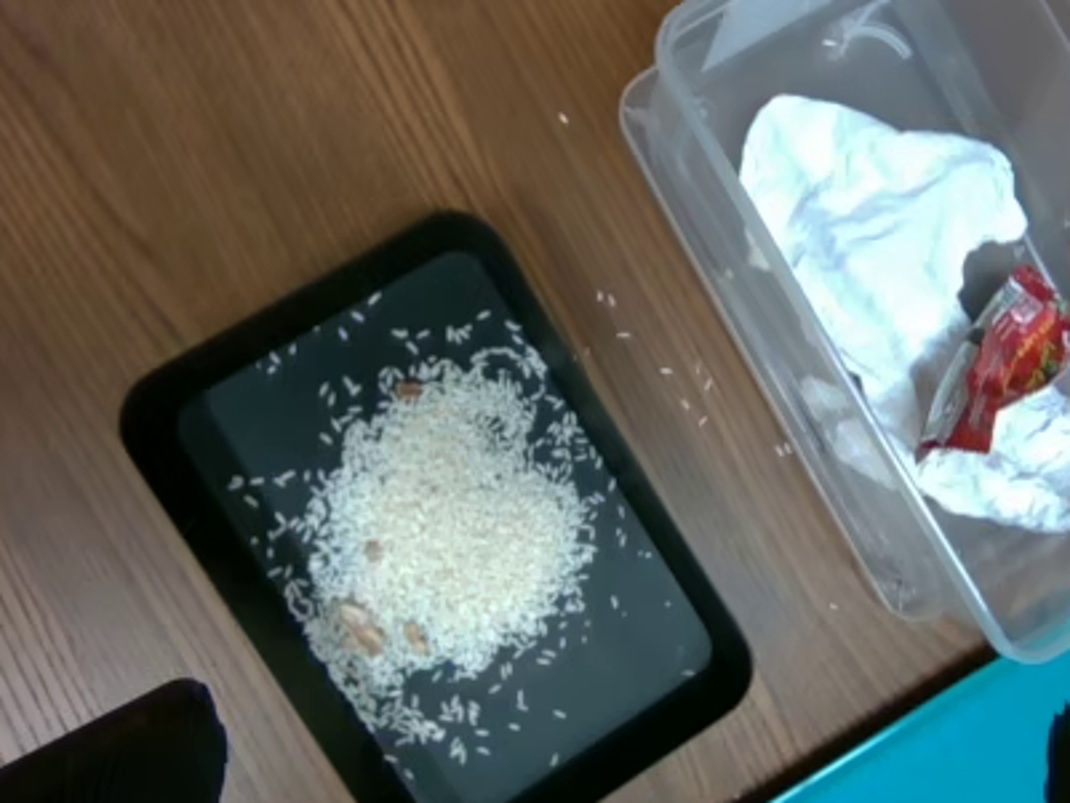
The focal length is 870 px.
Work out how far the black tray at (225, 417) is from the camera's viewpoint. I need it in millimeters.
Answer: 408mm
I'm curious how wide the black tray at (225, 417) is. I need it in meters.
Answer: 0.200m
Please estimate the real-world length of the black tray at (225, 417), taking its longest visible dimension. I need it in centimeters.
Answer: 28.9cm
